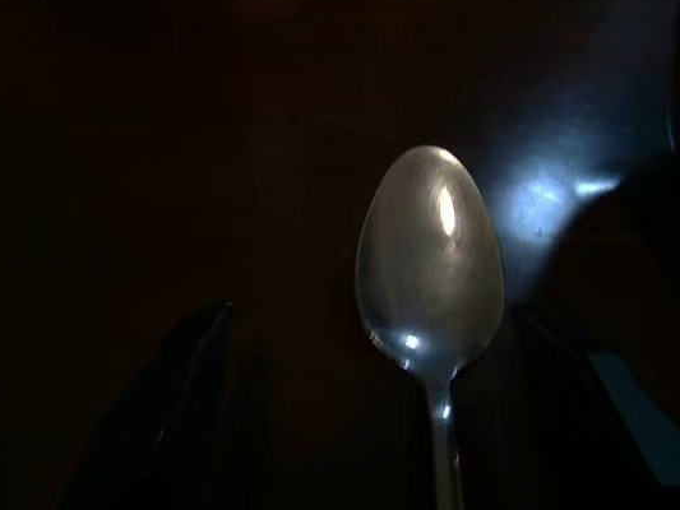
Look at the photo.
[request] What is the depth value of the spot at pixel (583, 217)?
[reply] 14.9cm
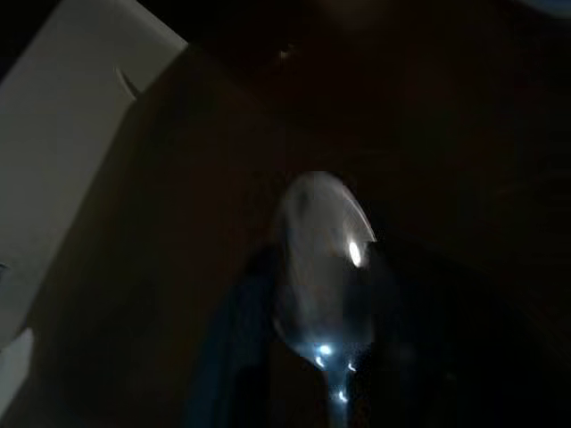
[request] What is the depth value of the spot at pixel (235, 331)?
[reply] 7.4cm
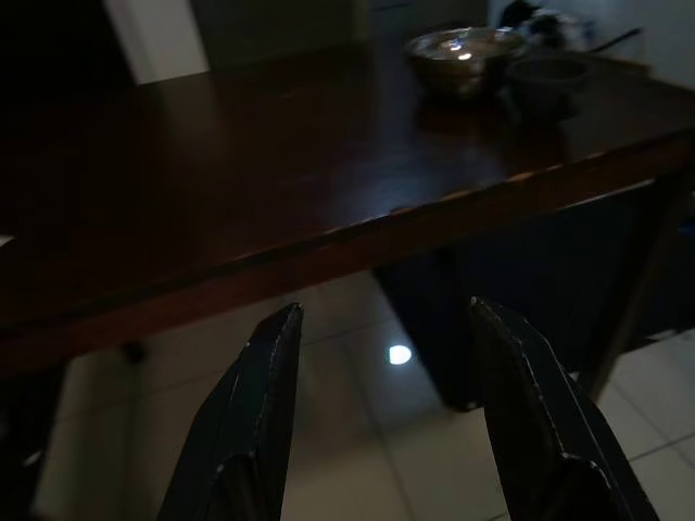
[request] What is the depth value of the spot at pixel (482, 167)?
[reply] 45.9cm
